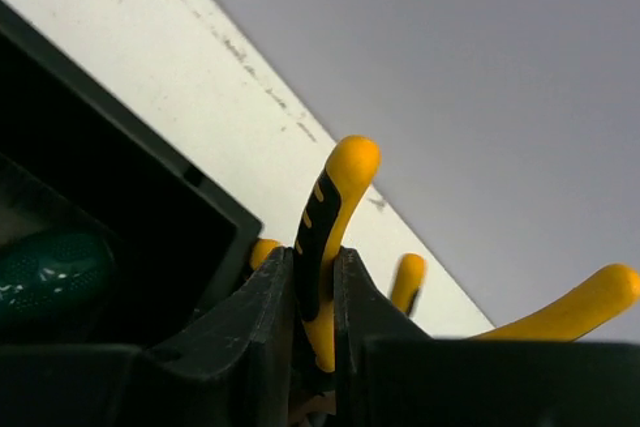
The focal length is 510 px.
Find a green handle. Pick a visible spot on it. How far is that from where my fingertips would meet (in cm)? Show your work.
Where the fingertips would meet: pixel (313, 260), depth: about 14.9 cm
Green handle: pixel (50, 272), depth: about 17.4 cm
Ahead = object depth - fingertip depth = 17.4 - 14.9 = 2.5 cm
Right of the fingertips: about -9.2 cm
Down from the fingertips: about 0.7 cm
Total distance = sqrt(ahead^2 + right^2 + down^2) = sqrt(2.5^2 + (-9.2)^2 + 0.7^2) = 9.6 cm
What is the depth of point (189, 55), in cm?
27.2
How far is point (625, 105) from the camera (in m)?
0.268
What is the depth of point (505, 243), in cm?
39.0
